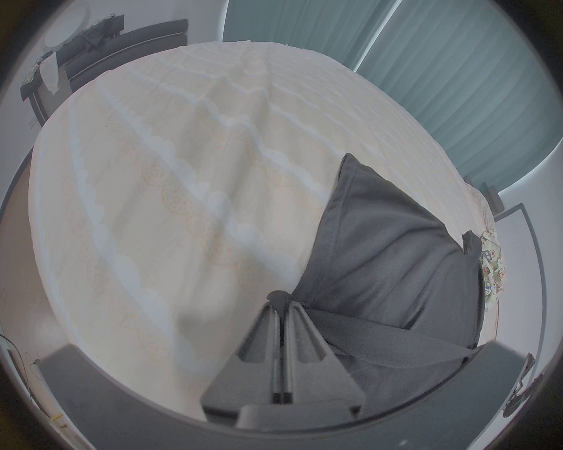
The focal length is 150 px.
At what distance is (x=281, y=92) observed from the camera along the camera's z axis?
19.2cm

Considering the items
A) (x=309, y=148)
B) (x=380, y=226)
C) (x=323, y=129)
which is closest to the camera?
(x=380, y=226)

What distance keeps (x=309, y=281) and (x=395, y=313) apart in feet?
0.32

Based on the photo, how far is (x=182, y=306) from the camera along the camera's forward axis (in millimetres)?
72

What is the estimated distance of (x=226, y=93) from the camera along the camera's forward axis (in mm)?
153

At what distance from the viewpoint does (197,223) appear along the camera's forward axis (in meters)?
0.09

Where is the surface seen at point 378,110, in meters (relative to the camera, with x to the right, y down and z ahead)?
(0.287, -0.336, 0.333)

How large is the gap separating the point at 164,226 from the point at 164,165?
51 millimetres

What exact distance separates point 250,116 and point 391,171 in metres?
0.21

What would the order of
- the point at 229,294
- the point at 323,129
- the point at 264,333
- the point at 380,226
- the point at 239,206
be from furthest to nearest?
the point at 323,129 → the point at 380,226 → the point at 239,206 → the point at 229,294 → the point at 264,333

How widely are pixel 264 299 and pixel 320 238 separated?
0.193ft

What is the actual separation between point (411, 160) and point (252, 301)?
0.40m

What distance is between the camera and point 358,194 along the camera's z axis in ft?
0.45

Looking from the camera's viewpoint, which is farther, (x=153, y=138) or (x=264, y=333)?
(x=153, y=138)

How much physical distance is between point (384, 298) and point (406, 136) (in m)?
0.48

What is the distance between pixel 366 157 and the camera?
0.601ft

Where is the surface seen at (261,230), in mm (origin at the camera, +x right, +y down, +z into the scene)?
(-13, 3, 102)

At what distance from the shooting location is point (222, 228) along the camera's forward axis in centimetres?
9.4

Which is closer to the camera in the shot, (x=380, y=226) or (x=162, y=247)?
(x=162, y=247)

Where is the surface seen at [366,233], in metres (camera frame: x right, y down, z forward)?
(0.075, 0.007, 0.123)

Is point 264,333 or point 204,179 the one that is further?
point 204,179

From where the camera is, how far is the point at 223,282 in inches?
3.27

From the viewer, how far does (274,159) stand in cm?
13.0
